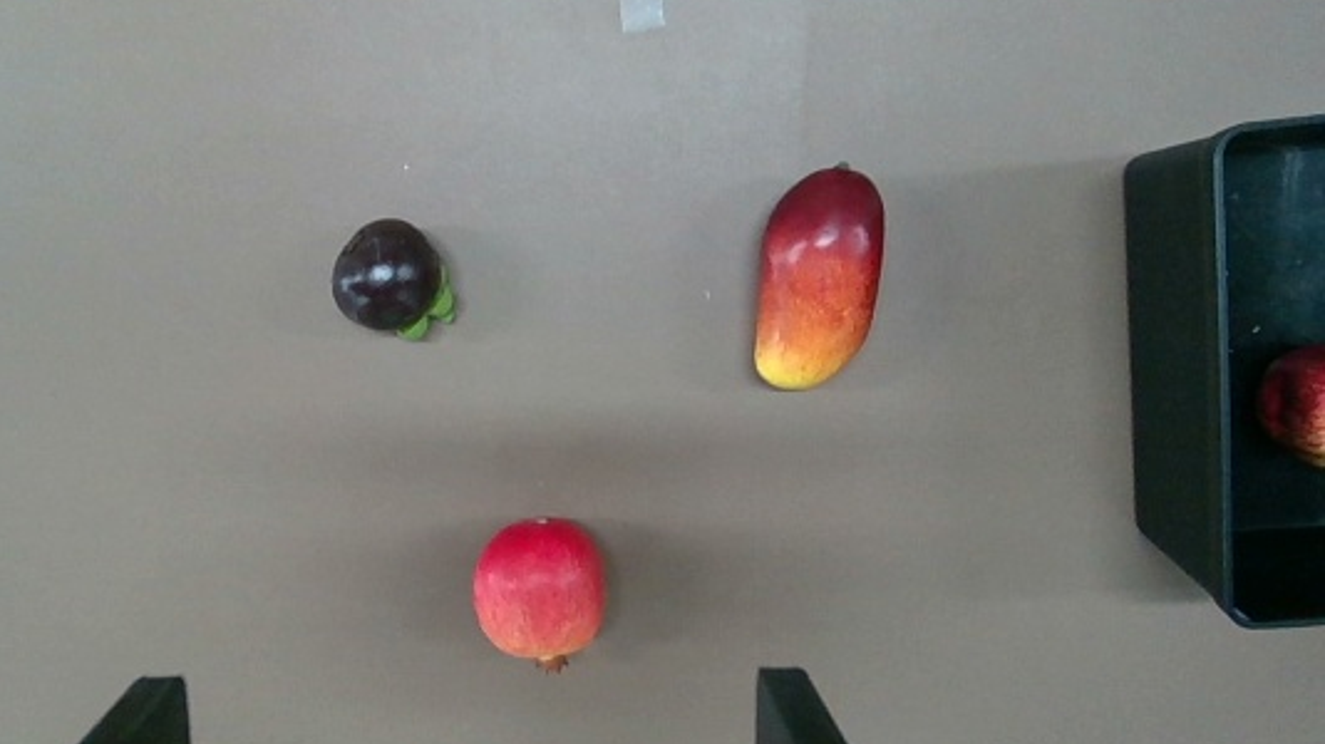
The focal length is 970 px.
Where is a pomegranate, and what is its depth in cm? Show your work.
Position in the image: (539, 569)
Endpoints: (539, 519), (539, 665)
Size in pixels = 665 − 519 = 146 px
Real size ≈ 7.9 cm
Depth = focal length × real size / size in pixels = 970 × 7.9 / 146 = 52.5 cm
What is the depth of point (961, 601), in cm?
56.5
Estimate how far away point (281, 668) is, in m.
0.61
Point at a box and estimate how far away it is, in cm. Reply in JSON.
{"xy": [1207, 306], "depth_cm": 45.5}
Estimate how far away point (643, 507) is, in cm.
57.4
